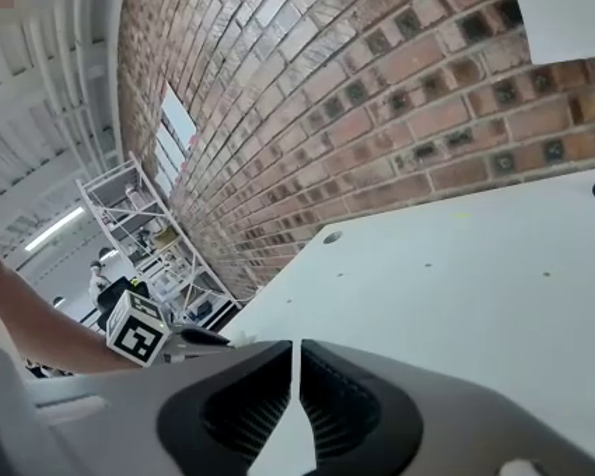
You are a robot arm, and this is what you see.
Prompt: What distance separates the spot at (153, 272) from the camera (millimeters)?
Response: 1922

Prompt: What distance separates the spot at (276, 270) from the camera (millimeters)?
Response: 1158

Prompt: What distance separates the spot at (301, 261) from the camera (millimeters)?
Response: 548

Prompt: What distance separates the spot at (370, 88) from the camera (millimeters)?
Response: 374

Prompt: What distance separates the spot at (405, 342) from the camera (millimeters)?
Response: 203

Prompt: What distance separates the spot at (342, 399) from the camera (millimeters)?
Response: 66

